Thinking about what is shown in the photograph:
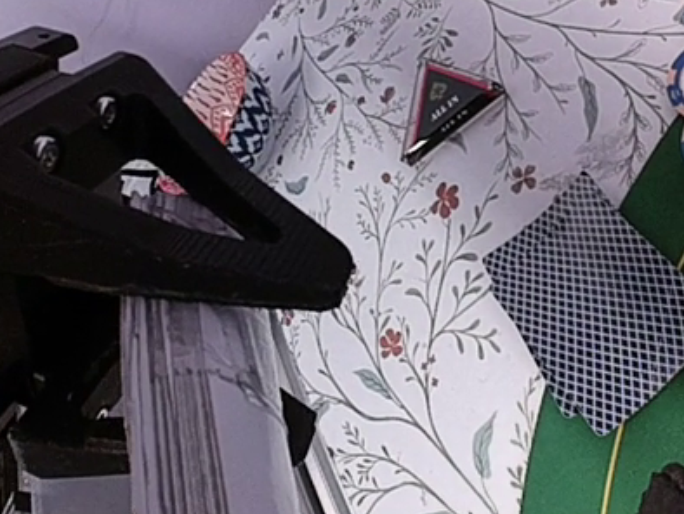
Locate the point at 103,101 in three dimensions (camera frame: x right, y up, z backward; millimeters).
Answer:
(-52, 32, -117)

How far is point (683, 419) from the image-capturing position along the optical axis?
6.92 inches

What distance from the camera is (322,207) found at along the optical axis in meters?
0.374

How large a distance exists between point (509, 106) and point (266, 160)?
21.7cm

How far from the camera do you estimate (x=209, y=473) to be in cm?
7.9

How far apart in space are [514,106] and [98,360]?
0.222 meters

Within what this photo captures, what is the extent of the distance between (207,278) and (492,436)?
17.3 centimetres

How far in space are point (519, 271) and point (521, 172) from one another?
5.1 centimetres

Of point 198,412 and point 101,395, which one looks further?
point 101,395

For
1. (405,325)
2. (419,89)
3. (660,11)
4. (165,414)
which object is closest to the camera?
(165,414)

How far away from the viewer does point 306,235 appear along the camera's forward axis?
117 mm

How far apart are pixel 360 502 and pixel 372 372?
6.7cm

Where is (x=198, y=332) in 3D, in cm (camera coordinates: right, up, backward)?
(-2.5, -1.3, -10.0)

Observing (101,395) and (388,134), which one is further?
(388,134)

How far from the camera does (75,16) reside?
1.789 feet

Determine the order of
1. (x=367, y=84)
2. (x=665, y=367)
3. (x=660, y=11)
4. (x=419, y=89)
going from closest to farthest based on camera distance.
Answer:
(x=665, y=367) → (x=660, y=11) → (x=419, y=89) → (x=367, y=84)

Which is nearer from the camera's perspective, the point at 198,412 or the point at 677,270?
the point at 198,412

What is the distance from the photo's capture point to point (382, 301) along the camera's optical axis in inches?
12.07

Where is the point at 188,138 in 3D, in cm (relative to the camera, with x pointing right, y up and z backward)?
(-3.4, 2.5, -12.4)

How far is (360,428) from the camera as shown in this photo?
0.293 m

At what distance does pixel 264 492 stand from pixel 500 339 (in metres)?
0.183

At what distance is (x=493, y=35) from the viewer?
30.3cm

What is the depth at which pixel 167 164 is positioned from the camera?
13.0 cm
